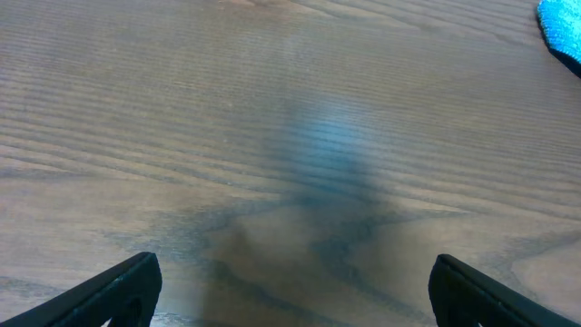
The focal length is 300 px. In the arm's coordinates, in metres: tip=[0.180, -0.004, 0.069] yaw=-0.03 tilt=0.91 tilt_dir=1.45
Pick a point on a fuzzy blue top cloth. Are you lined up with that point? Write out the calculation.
Fuzzy blue top cloth: pixel (564, 31)
Where the gripper would land if lowered vertically: (273, 285)
Offset right in the image: about 0.280 m
Offset up in the image: about 0.237 m
Image right, in the arm's axes = (cos(yaw), sin(yaw)) = (cos(-0.03), sin(-0.03)) = (1.000, -0.030)
Image up, in the arm's axes = (-sin(yaw), cos(yaw)) = (0.030, 1.000)
Move = offset right * image right + offset up * image up = 0.280 * (1.000, -0.030) + 0.237 * (0.030, 1.000) = (0.287, 0.229) m
Goal = tip + move = (0.180, -0.004) + (0.287, 0.229) = (0.467, 0.225) m
Length of the move = sqrt(0.287^2 + 0.229^2) = 0.367 m
Lined up (within 0.02 m)? 0.367 >= 0.02, so no
